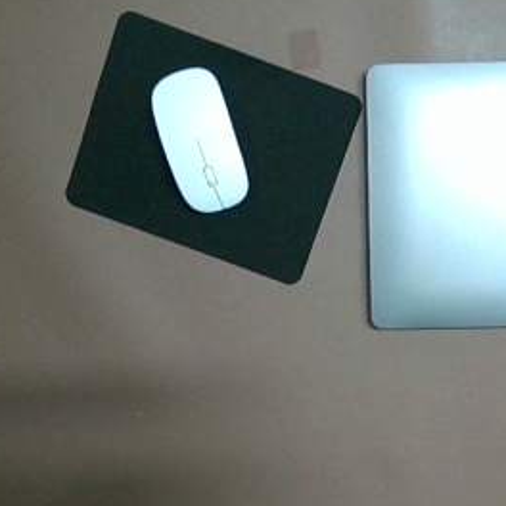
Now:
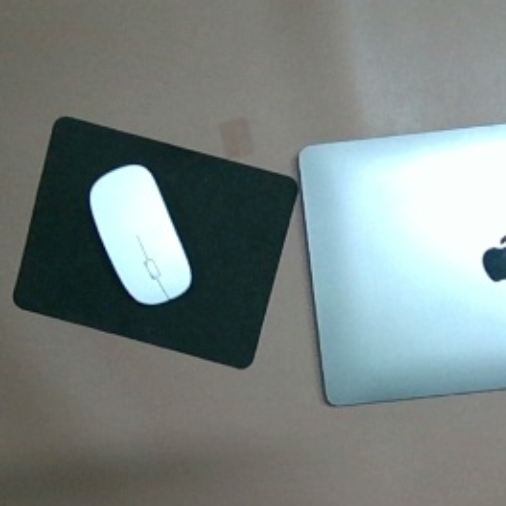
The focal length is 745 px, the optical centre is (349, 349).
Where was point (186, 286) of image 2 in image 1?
[242, 197]
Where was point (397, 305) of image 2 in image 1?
[449, 234]
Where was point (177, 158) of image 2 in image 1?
[242, 65]
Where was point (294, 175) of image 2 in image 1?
[359, 93]
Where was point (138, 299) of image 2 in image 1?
[193, 206]
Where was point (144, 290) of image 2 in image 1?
[200, 197]
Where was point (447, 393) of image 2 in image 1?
[489, 326]
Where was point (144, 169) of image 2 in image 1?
[209, 74]
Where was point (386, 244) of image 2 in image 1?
[444, 172]
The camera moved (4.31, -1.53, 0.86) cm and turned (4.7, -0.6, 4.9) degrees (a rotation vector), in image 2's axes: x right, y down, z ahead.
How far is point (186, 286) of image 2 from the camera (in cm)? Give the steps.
Same point in image 1: (242, 197)
Lens distortion: small
Corrected for the turn = (242, 197) rotated by (-4.7, 0.6, -4.9) degrees = (241, 269)
Disparity in x = 241 - 186 = 55 px
Pixels from centre = 241 - 349 = -108 px
Depth = (focal length × move right - pixels from centre × move ahead) / disparity = (745 × 4.31 - (-108) × 0.86) / 55 = (3210.95 - (-92.88)) / 55 = 3303.83 / 55 = 60.1 cm
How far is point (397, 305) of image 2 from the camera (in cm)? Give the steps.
Same point in image 1: (449, 234)
Lens distortion: small
Corrected for the turn = (449, 234) rotated by (-4.7, 0.6, -4.9) degrees = (448, 287)
Disparity in x = 448 - 397 = 51 px
Pixels from centre = 448 - 349 = 99 px
Depth = (focal length × move right - pixels from centre × move ahead) / disparity = (745 × 4.31 - 99 × 0.86) / 51 = (3210.95 - 85.14) / 51 = 3125.81 / 51 = 61.3 cm
